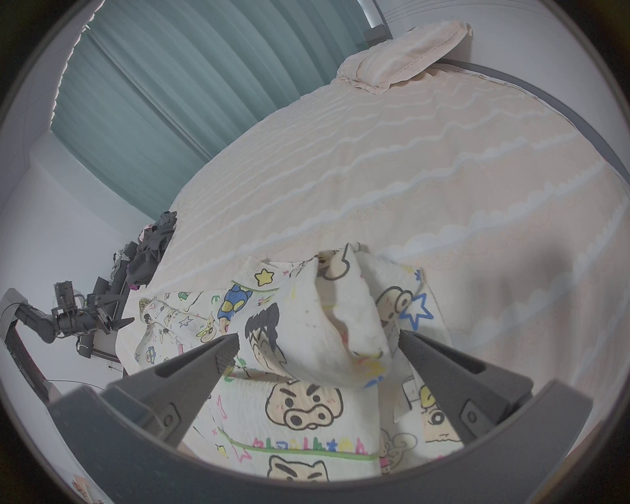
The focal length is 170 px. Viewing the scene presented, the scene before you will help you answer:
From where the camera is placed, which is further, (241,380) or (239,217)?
(239,217)

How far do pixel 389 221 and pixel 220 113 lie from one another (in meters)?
1.658

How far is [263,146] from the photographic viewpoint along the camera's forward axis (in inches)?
19.90

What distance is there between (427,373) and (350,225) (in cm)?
14.1

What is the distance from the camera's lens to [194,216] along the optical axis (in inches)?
20.04

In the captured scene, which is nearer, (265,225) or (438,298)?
(438,298)

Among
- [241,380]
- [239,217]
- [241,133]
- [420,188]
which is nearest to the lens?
[241,380]

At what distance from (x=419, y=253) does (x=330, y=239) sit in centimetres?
8.6

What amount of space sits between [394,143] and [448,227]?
0.157 meters

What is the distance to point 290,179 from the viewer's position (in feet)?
0.918

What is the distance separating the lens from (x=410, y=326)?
99 mm

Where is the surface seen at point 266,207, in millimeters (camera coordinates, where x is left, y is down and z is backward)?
(79, -73, -269)

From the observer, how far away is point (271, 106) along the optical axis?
1061 millimetres

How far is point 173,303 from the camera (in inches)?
11.39

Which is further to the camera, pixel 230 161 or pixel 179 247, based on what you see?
pixel 230 161

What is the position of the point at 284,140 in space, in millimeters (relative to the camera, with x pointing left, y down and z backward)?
(84, -314, -424)

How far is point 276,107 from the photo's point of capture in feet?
3.511

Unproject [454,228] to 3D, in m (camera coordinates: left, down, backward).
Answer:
(-0.117, -0.019, -0.117)

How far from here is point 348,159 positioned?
0.229m

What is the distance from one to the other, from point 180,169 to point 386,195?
2070mm

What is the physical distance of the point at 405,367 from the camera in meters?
0.091

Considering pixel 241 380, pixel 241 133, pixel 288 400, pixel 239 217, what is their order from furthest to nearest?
pixel 241 133
pixel 239 217
pixel 241 380
pixel 288 400

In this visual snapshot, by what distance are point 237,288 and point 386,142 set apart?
284mm
